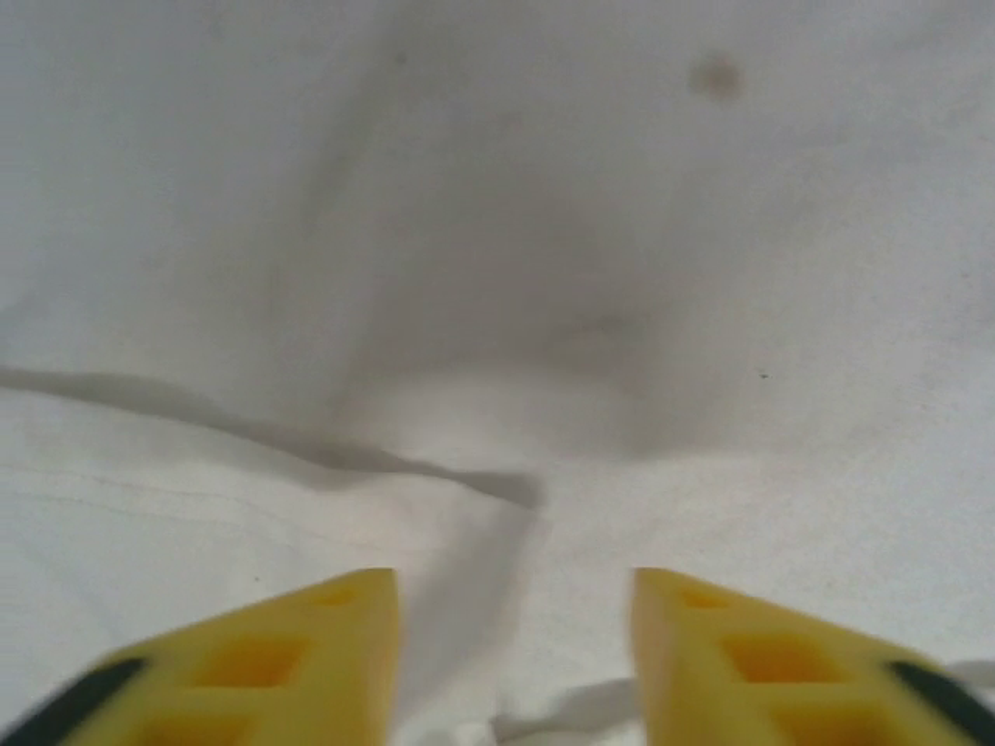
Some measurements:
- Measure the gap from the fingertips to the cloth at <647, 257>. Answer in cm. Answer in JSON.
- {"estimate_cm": 6.0}
